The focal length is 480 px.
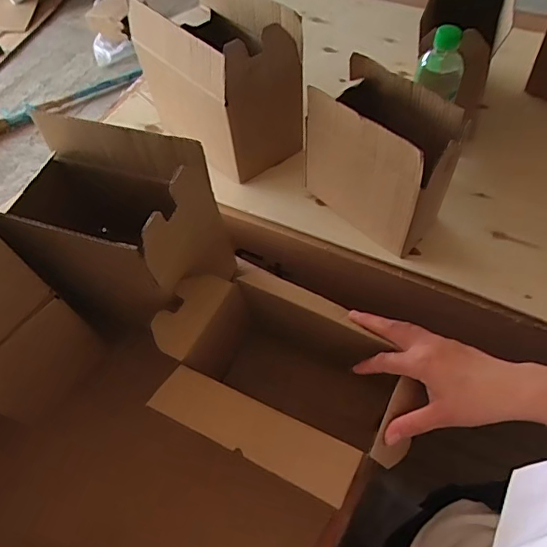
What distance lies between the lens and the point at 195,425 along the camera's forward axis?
0.409 meters

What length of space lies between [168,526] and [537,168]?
0.744 meters

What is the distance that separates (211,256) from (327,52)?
0.600 meters

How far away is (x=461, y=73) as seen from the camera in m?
0.664

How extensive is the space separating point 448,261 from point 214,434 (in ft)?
1.340

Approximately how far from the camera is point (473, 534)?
15.95 inches

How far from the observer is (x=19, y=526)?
0.490m

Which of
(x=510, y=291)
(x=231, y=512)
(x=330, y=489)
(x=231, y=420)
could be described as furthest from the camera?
(x=510, y=291)

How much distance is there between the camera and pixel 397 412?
41.6 cm

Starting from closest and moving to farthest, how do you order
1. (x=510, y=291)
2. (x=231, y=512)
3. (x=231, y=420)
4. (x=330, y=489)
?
(x=330, y=489)
(x=231, y=420)
(x=231, y=512)
(x=510, y=291)

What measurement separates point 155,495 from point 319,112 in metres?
0.506

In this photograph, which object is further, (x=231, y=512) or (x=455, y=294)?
(x=455, y=294)

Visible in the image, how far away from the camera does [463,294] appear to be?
2.082ft

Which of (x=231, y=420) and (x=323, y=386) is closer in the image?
(x=231, y=420)

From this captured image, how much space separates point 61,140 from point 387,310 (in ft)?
1.622

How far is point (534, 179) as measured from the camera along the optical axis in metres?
0.757

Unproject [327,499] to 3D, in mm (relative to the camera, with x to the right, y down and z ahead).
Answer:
(42, 175, 369)

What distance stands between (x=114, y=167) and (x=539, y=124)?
696 mm

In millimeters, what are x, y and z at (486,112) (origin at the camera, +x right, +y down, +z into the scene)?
(366, -278, 819)

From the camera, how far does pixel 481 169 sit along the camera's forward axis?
0.769m

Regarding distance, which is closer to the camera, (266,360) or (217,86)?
(266,360)

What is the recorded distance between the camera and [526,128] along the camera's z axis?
0.805 m

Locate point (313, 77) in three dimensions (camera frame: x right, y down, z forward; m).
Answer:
(0.086, -0.420, 1.020)
